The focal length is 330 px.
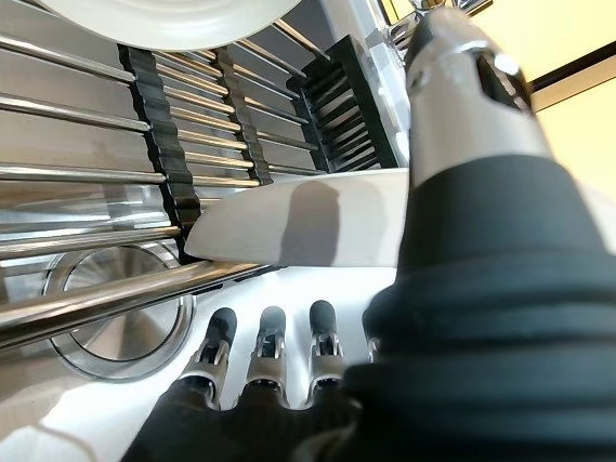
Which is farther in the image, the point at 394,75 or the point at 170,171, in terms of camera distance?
the point at 394,75

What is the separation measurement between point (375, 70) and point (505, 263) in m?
0.360

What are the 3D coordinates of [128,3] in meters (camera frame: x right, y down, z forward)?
(-0.099, -0.125, 0.179)

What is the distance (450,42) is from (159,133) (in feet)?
0.547

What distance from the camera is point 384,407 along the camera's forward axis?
0.172 ft

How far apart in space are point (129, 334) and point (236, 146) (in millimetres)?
193

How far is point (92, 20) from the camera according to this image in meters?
0.172

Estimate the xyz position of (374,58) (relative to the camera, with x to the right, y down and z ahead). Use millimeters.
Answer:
(72, -188, 365)

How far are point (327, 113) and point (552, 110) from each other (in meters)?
0.267

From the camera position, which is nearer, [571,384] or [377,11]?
[571,384]

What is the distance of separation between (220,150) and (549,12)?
41.6cm

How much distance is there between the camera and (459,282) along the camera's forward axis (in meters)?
0.049

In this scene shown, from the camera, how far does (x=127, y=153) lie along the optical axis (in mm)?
187

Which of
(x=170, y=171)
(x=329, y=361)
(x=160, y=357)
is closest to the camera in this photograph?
(x=329, y=361)

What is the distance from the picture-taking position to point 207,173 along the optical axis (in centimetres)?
22.0

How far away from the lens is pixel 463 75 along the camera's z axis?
0.216 ft

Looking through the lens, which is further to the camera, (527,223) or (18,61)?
(18,61)

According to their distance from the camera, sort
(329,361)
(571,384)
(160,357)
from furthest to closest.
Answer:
(160,357) → (329,361) → (571,384)

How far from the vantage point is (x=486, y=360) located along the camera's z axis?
4.6 cm

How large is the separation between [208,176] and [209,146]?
0.099 feet

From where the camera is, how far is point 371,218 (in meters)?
0.101

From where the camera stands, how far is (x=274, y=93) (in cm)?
32.8

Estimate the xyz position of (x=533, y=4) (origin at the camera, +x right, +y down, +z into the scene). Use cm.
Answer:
(26.0, -26.2, 39.4)
